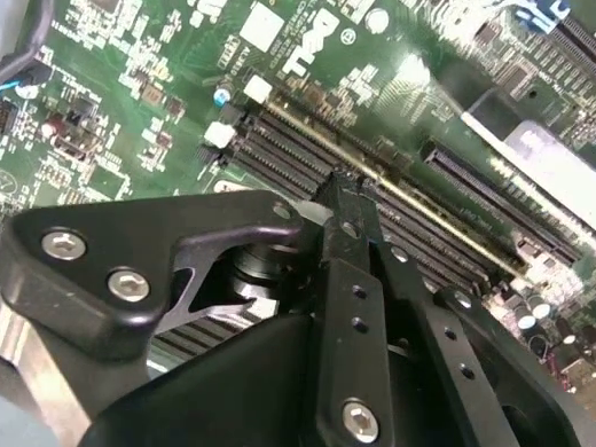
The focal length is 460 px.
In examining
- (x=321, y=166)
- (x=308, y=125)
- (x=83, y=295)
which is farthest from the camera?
(x=321, y=166)

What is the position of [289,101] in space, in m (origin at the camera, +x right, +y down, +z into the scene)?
(-0.003, -0.047, 0.175)

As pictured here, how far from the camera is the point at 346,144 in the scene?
17.6 cm

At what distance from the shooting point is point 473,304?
0.377ft

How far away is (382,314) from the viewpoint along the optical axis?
0.088 meters

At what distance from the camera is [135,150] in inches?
7.76

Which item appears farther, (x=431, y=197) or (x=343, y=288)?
(x=431, y=197)

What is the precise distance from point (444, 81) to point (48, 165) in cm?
17.1

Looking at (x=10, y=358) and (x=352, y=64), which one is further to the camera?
(x=352, y=64)

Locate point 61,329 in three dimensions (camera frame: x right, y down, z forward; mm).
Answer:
(-35, 16, 68)

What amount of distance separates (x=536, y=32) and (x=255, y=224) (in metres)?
0.130

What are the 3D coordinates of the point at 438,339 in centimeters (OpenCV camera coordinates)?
(2.7, 2.2, 8.6)

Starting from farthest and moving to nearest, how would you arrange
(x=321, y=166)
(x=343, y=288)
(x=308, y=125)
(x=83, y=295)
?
1. (x=321, y=166)
2. (x=308, y=125)
3. (x=343, y=288)
4. (x=83, y=295)

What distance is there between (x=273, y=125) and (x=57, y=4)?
0.089 metres

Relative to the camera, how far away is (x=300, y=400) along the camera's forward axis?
6.8 cm

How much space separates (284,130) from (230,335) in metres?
0.124

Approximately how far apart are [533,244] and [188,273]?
17.2 cm

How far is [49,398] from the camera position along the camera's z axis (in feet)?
0.221

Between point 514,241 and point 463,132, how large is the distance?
2.42 inches

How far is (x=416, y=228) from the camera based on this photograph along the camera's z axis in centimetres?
20.3

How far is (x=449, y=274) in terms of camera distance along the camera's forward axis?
0.217 metres

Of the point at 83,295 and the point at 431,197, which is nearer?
the point at 83,295

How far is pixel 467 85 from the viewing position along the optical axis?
0.116 meters
